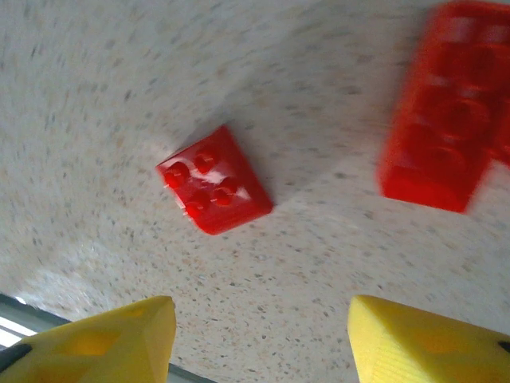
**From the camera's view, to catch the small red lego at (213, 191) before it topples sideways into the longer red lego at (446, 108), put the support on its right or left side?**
right

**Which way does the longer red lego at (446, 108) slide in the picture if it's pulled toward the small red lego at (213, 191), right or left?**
left

